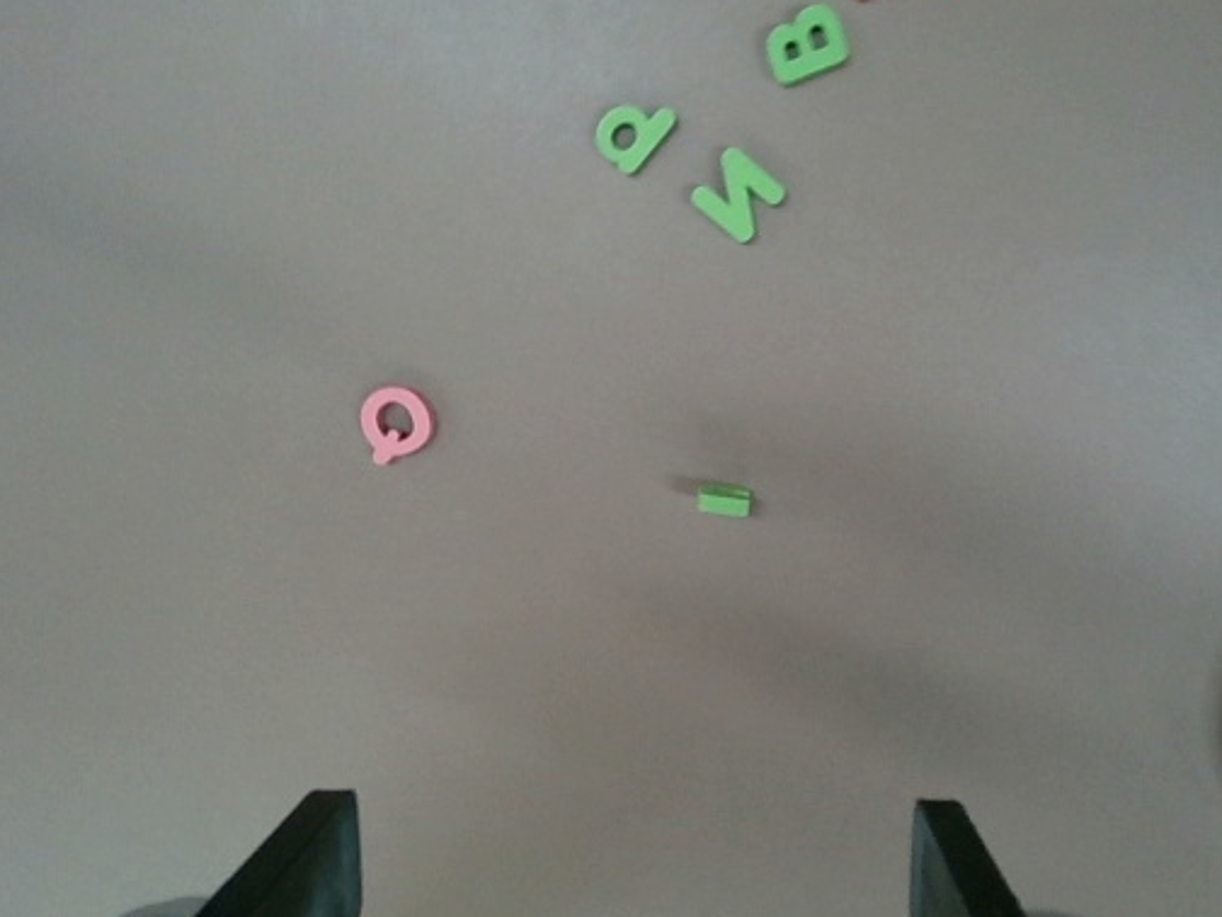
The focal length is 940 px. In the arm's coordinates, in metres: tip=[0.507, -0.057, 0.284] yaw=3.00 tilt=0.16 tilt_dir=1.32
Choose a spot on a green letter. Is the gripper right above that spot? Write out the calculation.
Green letter: at (745, 175)
Where the gripper would land: (684, 471)
Error right in the picture ≈ 0.030 m
Error up in the picture ≈ 0.133 m
Picture right, in the arm's axes = (cos(yaw), sin(yaw)) = (cos(3.00), sin(3.00)) = (-0.990, 0.141)
Picture up, in the arm's axes = (-sin(yaw), cos(yaw)) = (-0.141, -0.990)
Move = error right × picture right + error up × picture up = 0.030 × (-0.990, 0.141) + 0.133 × (-0.141, -0.990) = (-0.048, -0.127) m
New position = tip + move = (0.507, -0.057) + (-0.048, -0.127) = (0.459, -0.184) m
Length of the move = √((-0.048)² + (-0.127)²) = 0.136 m
Lined up (within 0.02 m)? 0.136 ≥ 0.02, so no
